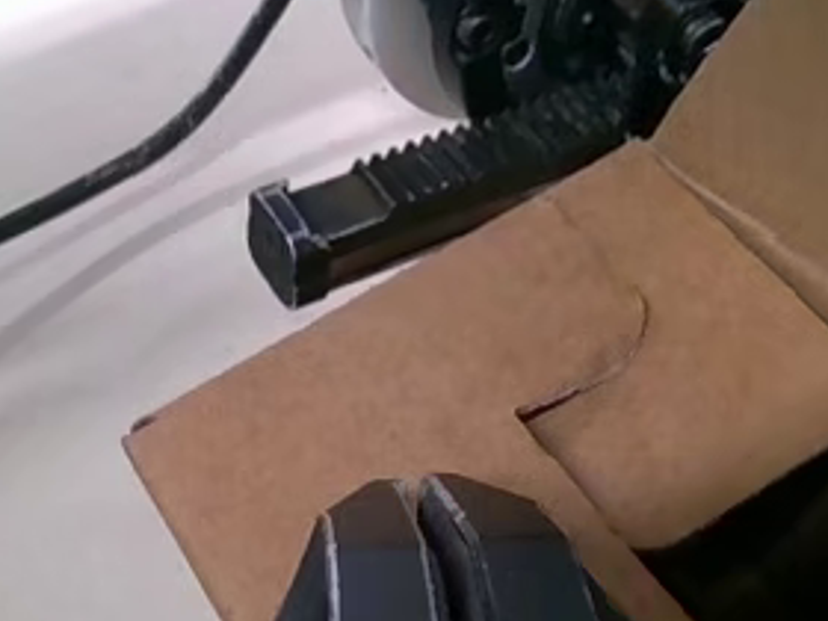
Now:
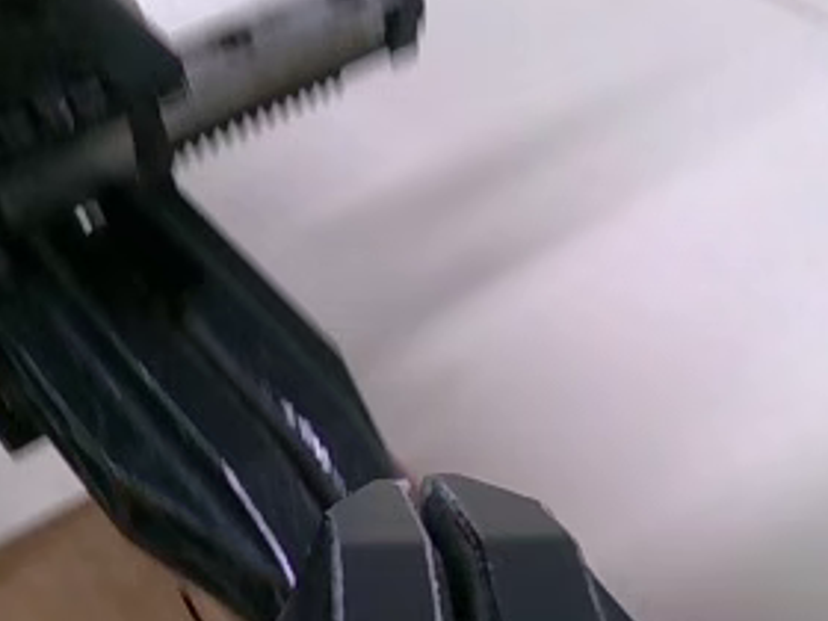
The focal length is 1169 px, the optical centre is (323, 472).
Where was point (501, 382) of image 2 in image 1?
hidden
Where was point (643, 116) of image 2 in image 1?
out of view
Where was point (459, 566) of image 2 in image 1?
on the gripper
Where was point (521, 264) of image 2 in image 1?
out of view
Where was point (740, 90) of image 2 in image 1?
out of view
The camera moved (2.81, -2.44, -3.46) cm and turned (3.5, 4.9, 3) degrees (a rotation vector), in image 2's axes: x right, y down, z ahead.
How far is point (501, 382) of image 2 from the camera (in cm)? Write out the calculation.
Match in image 1: hidden, so can't triangulate
Depth by eye: about 25.0 cm
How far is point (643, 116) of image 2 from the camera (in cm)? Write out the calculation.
Match in image 1: out of view, so can't triangulate
Depth by eye: about 29.7 cm
